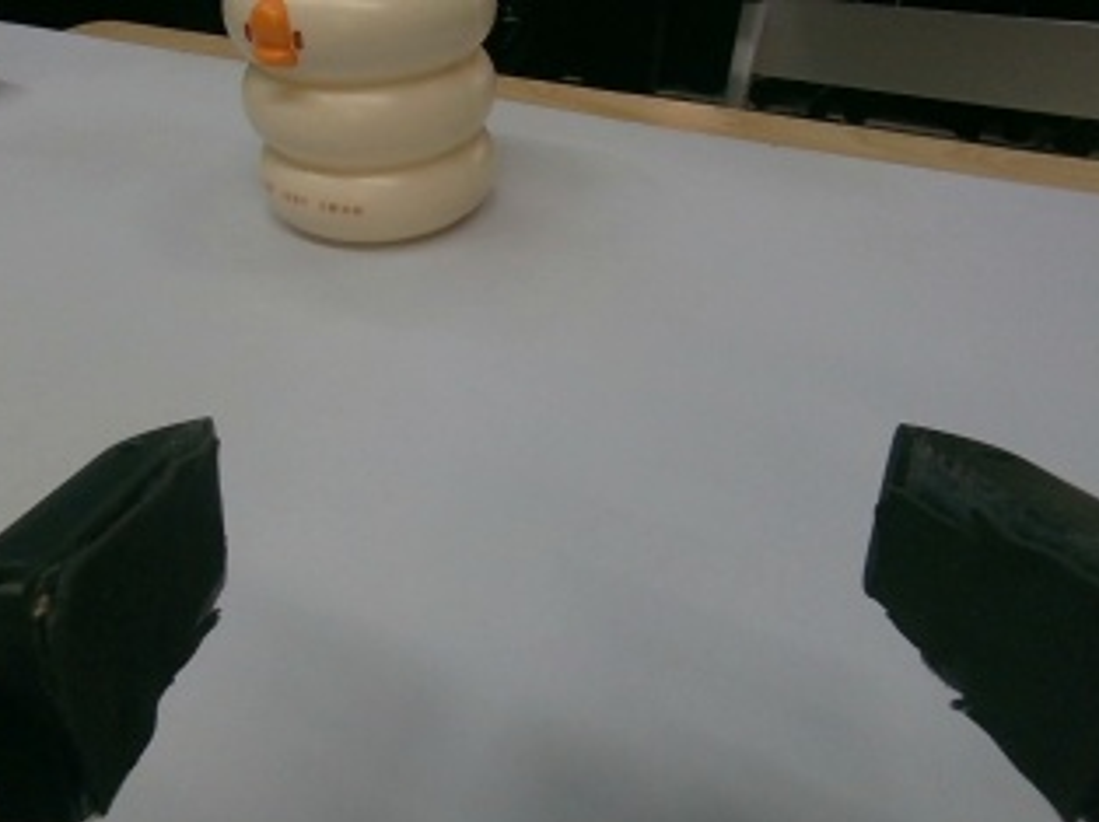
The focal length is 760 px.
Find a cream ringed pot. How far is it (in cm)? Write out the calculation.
Location: (372, 113)
Opposite edges: (250, 122), (484, 122)
Span in the image = 484 − 250 = 234 px
True span ≈ 9.1 cm
Depth = focal length × true span / span in the image = 760 × 9.1 / 234 = 29.6 cm
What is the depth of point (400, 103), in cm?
27.5
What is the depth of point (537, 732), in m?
0.160
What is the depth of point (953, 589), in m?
0.077
